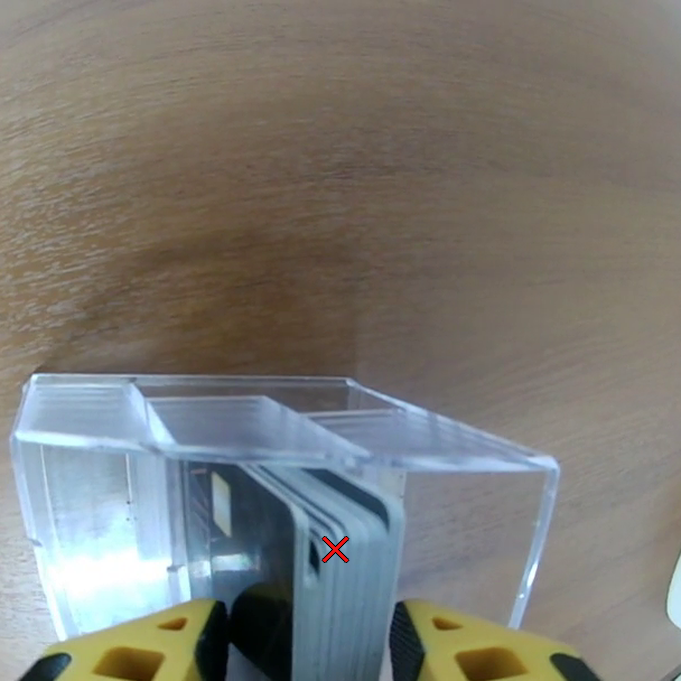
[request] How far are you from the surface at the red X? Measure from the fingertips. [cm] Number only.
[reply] 3.0
